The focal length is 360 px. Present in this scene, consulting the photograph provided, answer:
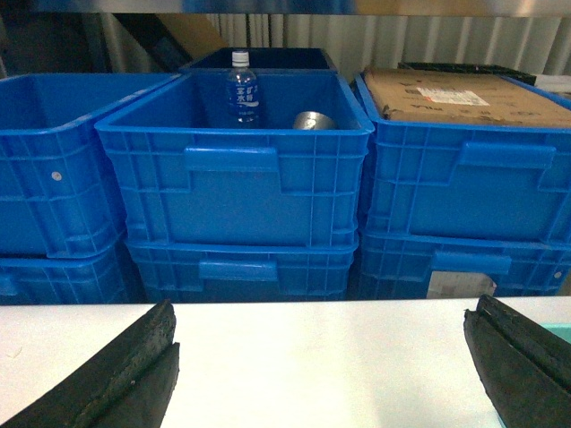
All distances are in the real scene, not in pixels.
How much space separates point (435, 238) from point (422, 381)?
201 millimetres

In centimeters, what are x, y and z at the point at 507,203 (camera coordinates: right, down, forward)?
(28.5, -1.3, 45.7)

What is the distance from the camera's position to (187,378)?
1.196ft

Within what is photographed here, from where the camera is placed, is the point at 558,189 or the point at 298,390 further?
the point at 558,189

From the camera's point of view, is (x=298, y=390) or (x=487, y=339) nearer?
(x=487, y=339)

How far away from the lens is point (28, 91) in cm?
69.4

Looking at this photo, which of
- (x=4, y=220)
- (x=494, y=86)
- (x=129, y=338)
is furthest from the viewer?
(x=494, y=86)

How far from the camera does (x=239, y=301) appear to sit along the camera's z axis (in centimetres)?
51.6

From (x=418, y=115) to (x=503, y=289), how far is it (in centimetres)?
29.3

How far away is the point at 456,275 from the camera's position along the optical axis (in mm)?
518

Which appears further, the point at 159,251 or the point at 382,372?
the point at 159,251

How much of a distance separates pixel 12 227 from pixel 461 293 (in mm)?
602

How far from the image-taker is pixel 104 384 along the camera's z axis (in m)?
0.070

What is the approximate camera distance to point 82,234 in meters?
0.433

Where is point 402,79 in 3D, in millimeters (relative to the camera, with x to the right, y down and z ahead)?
(223, -259, 694)

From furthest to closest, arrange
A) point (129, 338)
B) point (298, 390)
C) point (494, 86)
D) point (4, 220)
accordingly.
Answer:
point (494, 86), point (4, 220), point (298, 390), point (129, 338)

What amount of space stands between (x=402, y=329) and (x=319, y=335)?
9.7cm

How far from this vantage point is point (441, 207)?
469 mm

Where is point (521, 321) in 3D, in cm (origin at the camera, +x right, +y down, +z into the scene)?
(5.8, 2.7, 8.7)

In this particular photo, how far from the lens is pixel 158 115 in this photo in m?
0.555

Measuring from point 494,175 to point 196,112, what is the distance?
56.2 centimetres

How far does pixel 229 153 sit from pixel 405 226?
255 millimetres

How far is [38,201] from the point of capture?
40.6 cm
